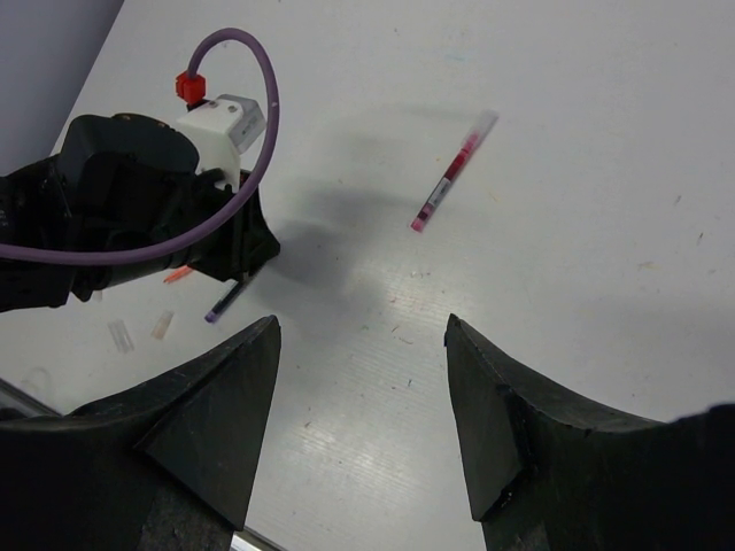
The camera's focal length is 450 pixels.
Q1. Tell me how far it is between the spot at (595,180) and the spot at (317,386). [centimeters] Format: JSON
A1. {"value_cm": 32.3}

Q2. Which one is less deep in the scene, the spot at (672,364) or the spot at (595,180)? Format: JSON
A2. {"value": "spot at (672,364)"}

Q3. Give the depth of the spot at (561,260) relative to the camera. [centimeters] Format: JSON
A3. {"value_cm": 39.6}

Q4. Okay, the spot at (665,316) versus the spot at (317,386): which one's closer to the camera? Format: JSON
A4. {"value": "spot at (665,316)"}

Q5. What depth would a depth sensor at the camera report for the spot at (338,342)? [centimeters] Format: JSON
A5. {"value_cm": 44.6}

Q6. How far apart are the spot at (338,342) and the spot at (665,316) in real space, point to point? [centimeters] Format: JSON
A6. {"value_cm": 28.6}

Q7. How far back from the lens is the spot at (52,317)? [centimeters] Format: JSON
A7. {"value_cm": 58.6}

